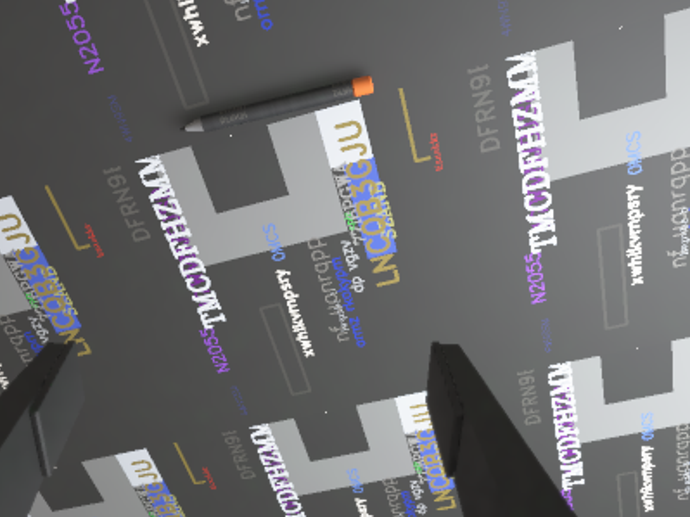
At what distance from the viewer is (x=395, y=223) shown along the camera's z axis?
436mm

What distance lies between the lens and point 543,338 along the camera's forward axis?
0.48m

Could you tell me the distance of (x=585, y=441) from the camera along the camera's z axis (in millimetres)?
533

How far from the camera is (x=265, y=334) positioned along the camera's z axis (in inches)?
18.59

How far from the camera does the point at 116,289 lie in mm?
449

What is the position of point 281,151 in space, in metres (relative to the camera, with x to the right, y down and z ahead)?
(-0.038, -0.063, 0.408)

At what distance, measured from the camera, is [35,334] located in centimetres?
46.4

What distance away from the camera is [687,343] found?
49.1 centimetres

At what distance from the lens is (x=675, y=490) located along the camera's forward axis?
1.843 ft
